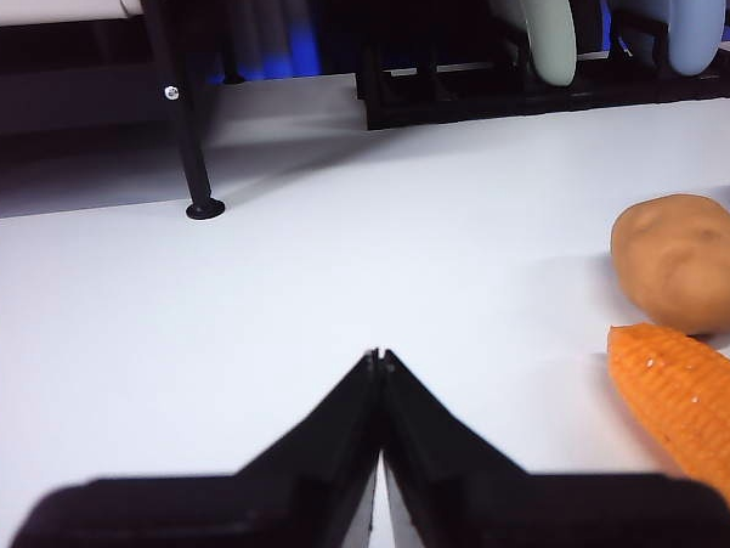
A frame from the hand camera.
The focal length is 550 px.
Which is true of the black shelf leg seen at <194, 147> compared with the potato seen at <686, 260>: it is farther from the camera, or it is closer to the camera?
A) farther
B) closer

A

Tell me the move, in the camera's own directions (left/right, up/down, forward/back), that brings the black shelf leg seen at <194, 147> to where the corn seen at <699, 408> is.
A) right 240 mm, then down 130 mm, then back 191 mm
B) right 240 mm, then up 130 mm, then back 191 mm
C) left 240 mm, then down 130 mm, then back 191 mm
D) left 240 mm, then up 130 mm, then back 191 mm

A

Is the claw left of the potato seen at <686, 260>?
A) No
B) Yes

B

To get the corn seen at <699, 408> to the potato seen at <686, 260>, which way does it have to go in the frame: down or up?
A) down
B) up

B

